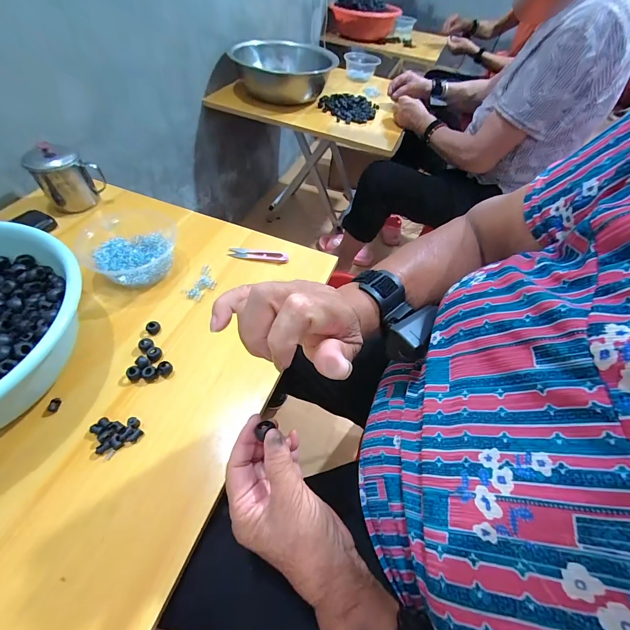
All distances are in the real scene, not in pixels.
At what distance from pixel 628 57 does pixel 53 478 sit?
44.45 inches

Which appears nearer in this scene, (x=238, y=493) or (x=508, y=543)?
(x=508, y=543)

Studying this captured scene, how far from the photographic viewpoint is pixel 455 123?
1.00 m

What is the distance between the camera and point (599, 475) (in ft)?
0.44

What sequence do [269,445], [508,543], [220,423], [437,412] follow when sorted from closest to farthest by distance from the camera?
[508,543] < [437,412] < [269,445] < [220,423]

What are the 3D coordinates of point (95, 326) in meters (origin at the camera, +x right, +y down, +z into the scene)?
(-0.300, 0.015, 0.412)

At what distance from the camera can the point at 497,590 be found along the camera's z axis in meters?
0.15

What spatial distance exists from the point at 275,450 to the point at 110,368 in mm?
266

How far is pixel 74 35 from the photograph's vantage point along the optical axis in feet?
2.16

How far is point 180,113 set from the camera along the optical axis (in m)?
0.82

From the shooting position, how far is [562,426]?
15.7cm

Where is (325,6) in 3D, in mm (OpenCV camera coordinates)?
(46, -1399, 1366)

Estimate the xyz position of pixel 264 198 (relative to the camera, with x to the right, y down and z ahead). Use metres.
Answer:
(-0.243, -0.559, 1.441)

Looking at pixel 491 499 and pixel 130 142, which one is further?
pixel 130 142

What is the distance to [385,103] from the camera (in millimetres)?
994

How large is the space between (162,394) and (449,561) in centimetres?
33.0

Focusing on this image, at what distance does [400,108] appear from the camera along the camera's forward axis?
913 millimetres

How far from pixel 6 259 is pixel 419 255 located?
1.675ft

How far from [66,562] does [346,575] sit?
25.6cm

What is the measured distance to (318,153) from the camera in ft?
3.57

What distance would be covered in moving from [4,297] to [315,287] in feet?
1.31

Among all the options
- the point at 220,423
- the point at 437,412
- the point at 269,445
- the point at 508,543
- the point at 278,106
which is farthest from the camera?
the point at 278,106

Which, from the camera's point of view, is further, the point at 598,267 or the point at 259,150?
the point at 259,150
